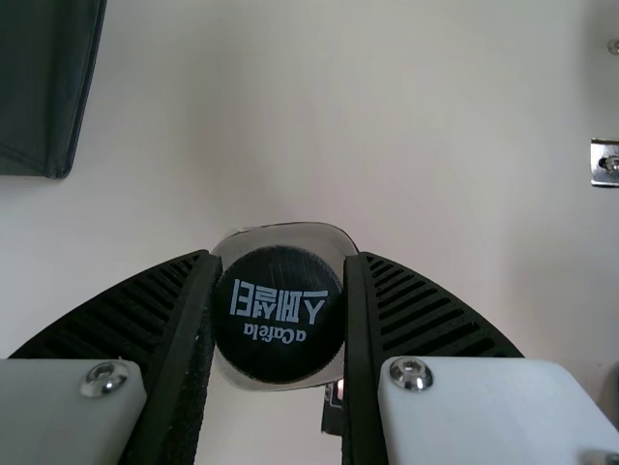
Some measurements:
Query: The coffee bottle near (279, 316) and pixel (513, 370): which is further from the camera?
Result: the coffee bottle near (279, 316)
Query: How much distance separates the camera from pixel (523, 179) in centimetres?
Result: 28.0 cm
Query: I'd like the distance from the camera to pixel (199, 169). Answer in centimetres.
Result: 30.4 cm
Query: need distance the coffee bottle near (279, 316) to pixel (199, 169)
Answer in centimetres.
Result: 22.5 cm
